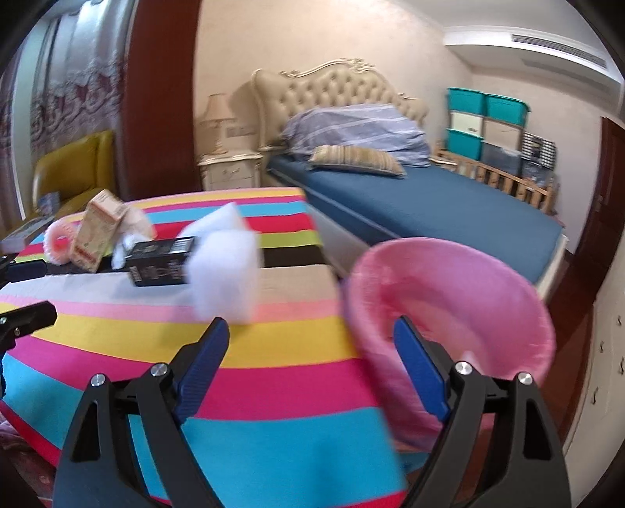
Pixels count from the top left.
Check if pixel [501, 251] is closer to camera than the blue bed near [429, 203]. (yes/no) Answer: Yes.
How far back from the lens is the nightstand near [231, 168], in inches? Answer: 62.2 in.
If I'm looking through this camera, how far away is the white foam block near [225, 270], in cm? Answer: 16.4 cm.
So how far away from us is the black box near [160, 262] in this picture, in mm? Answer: 210 mm.
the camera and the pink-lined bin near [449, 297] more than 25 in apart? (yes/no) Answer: No.
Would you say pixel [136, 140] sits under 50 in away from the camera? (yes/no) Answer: Yes.
